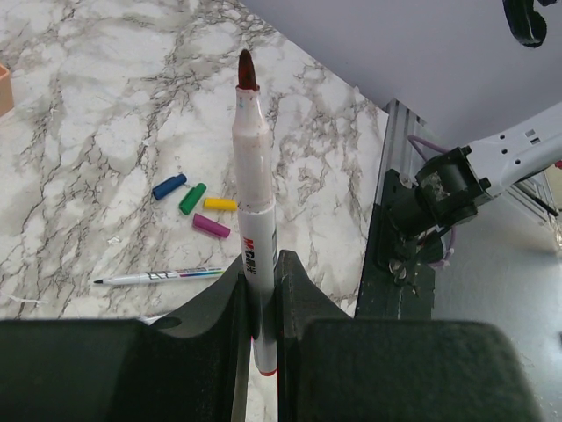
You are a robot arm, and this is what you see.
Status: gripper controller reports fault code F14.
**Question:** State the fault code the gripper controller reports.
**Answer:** The gripper controller reports fault code F14.

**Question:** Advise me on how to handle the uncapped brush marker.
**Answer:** Grip it by the barrel and keep its soft tip from pressing against anything.

**Question:** Which of the point at column 248, row 195 or the point at column 69, row 274 is the shorter distance from the camera?
**Answer:** point at column 248, row 195

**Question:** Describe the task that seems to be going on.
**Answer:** A robot seems to be handling markers, possibly to match them with their loose caps.

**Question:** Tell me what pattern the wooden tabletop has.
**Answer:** It's not wooden; it's white with grey marble veining.

**Question:** Now determine: the point at column 41, row 249 or the point at column 450, row 13, which is farther from the camera?
**Answer:** point at column 450, row 13

**Question:** For my depth test, please say which of the point at column 359, row 54 and the white pen at pixel column 250, row 202 is the farther object.
**Answer:** point at column 359, row 54

**Question:** Let me check the distance from the white pen at pixel column 250, row 202 to the point at column 187, row 324. Measure in inches. Digits only.
**Answer:** 1.2

